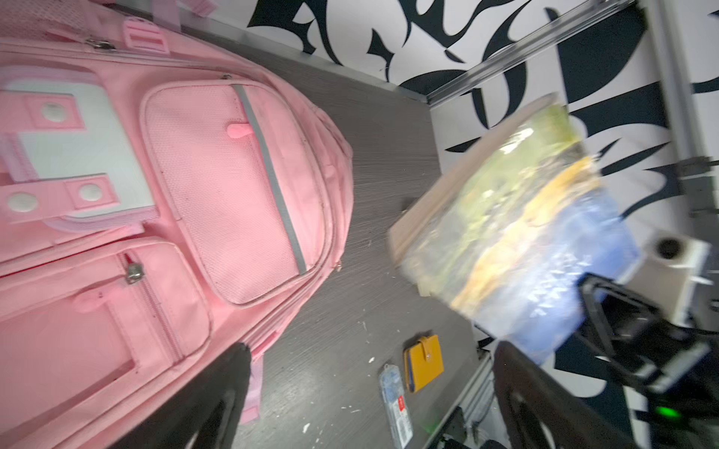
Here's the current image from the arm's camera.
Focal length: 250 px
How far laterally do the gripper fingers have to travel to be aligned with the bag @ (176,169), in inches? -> Left by 6.9 in
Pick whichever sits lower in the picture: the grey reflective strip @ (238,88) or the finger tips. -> The finger tips
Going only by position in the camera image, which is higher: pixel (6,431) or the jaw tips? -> The jaw tips
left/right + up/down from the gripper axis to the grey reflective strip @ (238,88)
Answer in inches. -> Left by 5.3 in and up by 3.2 in
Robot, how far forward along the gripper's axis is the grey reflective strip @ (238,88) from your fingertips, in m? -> Approx. 0.234 m
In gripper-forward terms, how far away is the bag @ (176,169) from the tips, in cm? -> Approx. 16.5 cm
